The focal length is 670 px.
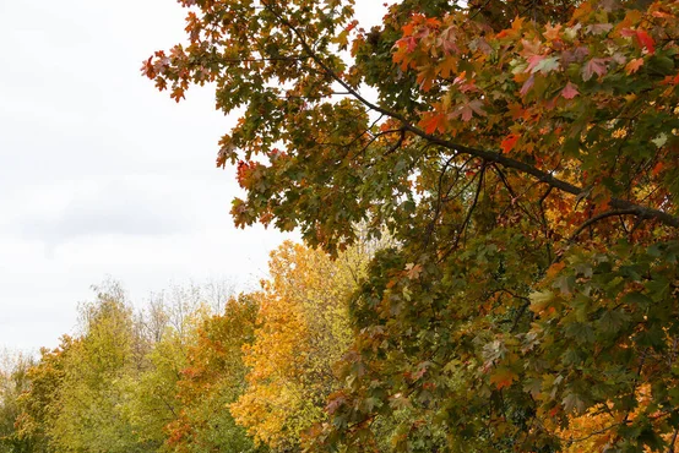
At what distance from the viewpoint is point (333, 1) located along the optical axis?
753 cm

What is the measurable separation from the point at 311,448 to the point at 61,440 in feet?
109

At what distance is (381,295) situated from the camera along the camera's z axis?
7.10 metres

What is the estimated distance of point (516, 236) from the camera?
6.63 m

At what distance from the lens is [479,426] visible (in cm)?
598

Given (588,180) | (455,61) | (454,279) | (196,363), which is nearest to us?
(455,61)

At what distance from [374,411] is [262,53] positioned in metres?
4.23

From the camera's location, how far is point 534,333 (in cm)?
423

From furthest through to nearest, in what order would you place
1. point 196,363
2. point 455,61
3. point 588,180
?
point 196,363, point 588,180, point 455,61

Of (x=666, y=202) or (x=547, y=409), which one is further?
(x=666, y=202)

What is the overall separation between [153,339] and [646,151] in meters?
54.7

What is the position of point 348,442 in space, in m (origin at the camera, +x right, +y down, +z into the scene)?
(0.07, 1.73, 5.37)

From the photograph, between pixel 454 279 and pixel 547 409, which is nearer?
pixel 547 409

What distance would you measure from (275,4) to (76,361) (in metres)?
33.0

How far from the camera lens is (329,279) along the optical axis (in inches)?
830

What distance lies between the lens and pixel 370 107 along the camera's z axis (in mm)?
7005

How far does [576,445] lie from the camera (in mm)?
9680

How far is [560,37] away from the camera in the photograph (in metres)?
3.07

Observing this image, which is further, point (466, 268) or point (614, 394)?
point (466, 268)

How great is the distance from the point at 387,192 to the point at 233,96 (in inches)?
90.2

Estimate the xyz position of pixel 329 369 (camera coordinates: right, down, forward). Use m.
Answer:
(-0.31, 4.20, 19.71)

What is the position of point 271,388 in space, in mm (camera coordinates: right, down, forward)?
(-1996, 4768, 19670)

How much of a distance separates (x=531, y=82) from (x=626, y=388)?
269cm
